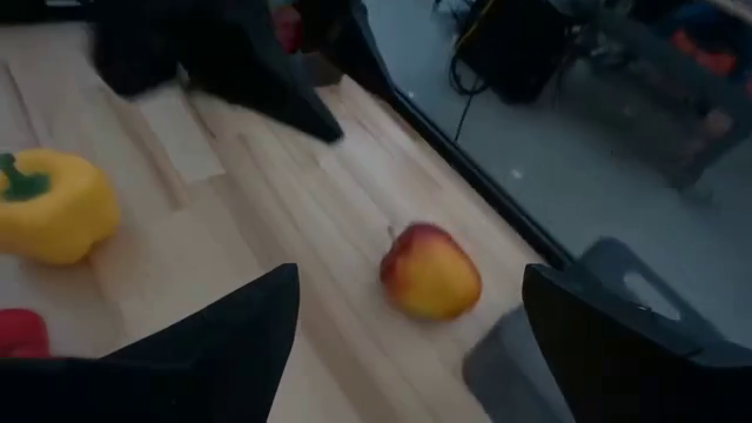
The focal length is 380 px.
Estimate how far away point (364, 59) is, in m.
0.248
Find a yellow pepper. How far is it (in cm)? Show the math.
Location: (59, 205)
Edge pixels: (59, 152), (59, 263)
Span in the image = 263 - 152 = 111 px
Actual span: about 8.1 cm
Depth = focal length * actual span / span in the image = 380 * 8.1 / 111 = 27.7 cm
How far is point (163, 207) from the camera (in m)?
0.351
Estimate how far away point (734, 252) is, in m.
1.965
